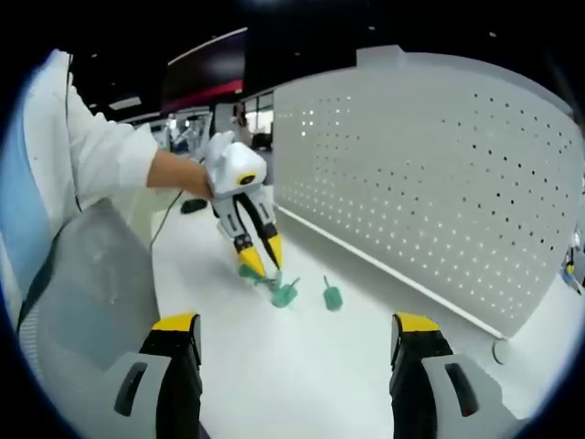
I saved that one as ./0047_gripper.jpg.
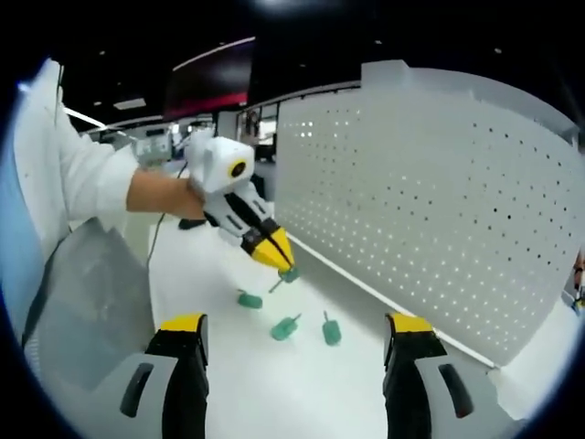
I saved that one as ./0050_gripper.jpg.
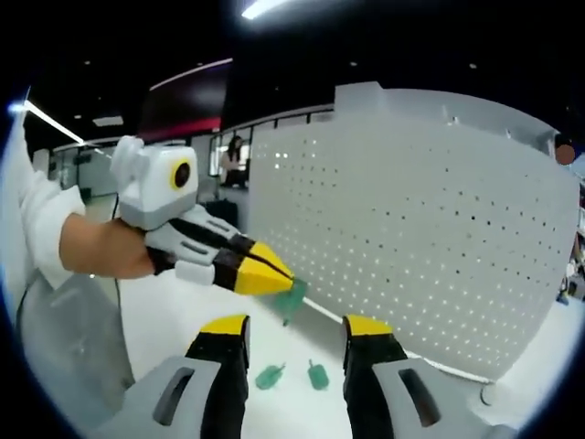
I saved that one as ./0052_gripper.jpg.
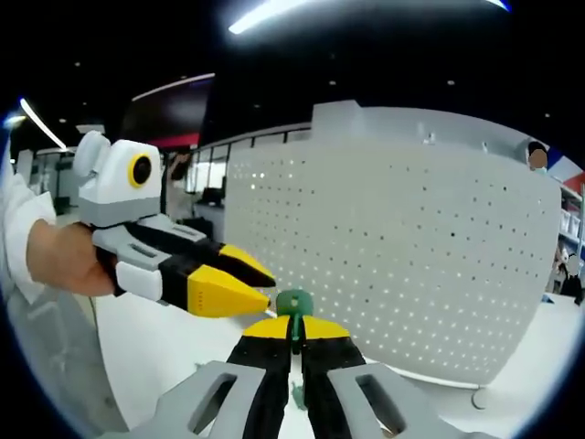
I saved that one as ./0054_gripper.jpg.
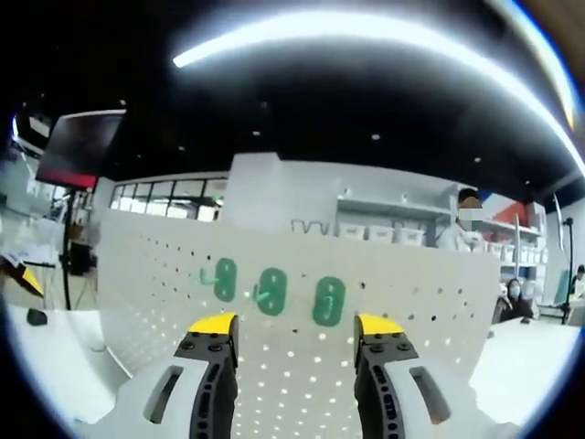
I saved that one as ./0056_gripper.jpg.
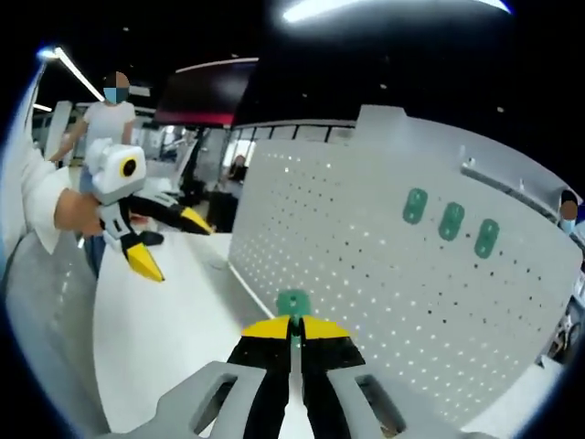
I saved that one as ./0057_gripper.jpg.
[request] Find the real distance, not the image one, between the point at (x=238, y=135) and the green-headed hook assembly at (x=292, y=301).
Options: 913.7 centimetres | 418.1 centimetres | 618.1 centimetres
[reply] 618.1 centimetres
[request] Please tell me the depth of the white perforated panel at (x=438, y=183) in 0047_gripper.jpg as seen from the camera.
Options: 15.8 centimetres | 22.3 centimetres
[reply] 22.3 centimetres
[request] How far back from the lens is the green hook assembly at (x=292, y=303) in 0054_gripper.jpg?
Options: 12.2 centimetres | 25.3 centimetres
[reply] 12.2 centimetres
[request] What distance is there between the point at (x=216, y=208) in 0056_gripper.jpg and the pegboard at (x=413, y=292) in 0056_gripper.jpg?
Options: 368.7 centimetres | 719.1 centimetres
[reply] 368.7 centimetres
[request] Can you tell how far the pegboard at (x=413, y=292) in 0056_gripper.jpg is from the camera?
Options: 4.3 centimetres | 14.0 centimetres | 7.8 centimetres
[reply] 14.0 centimetres
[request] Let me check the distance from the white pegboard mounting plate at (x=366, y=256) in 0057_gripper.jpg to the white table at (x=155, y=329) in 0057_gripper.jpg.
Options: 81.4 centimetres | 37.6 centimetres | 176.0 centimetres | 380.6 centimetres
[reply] 37.6 centimetres
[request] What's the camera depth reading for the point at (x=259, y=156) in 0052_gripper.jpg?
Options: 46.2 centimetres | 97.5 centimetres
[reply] 46.2 centimetres
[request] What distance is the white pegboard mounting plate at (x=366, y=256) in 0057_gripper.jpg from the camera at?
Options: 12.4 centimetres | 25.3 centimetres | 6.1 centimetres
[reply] 25.3 centimetres
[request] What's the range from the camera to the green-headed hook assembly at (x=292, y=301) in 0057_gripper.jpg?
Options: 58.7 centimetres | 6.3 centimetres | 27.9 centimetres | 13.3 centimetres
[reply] 13.3 centimetres
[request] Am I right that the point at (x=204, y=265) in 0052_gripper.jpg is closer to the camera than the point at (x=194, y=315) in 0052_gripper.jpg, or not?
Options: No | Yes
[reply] Yes
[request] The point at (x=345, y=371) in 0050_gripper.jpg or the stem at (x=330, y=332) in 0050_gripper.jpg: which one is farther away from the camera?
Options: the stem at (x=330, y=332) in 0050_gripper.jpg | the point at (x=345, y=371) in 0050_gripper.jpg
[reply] the stem at (x=330, y=332) in 0050_gripper.jpg
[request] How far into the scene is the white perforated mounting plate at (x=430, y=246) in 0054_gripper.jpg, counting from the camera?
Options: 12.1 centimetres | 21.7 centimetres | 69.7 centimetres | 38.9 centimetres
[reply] 21.7 centimetres
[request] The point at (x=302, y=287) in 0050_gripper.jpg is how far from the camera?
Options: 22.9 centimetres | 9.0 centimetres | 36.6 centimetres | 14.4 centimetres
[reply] 36.6 centimetres
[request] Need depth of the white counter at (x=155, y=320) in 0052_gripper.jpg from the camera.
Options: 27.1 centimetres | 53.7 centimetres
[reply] 27.1 centimetres
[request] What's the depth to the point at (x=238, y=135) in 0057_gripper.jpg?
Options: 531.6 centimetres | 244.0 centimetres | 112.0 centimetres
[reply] 531.6 centimetres
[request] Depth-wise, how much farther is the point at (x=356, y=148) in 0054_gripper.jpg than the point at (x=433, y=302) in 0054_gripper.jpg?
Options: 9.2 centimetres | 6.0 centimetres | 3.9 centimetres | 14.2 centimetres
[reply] 6.0 centimetres
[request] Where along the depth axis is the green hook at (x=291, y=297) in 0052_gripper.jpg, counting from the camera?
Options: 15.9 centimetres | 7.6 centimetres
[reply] 15.9 centimetres
